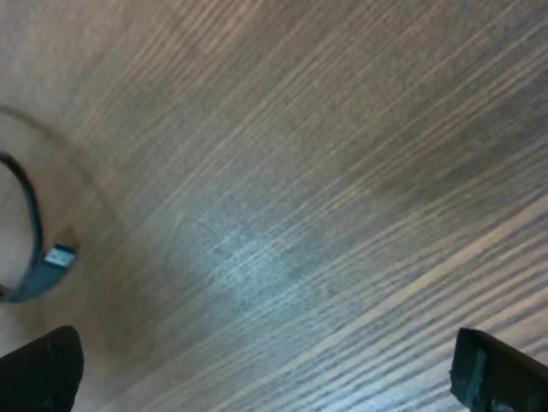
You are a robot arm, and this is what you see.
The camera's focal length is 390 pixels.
Question: Please report the distance between the lens and pixel (326,17).
Answer: about 14.6 centimetres

Question: Estimate the true distance between pixel (449,149) and pixel (93,169).
Answer: about 17.1 centimetres

Question: Distance of pixel (254,112) from the lens?
Answer: about 16.4 centimetres

Question: What's the camera depth reading for pixel (384,287)?
Answer: about 15.5 centimetres

Question: Need the farther of pixel (449,149) and pixel (93,169) from the camera.
Answer: pixel (93,169)

Question: What depth would a depth sensor at the camera report for pixel (9,173)?
Answer: about 23.4 centimetres

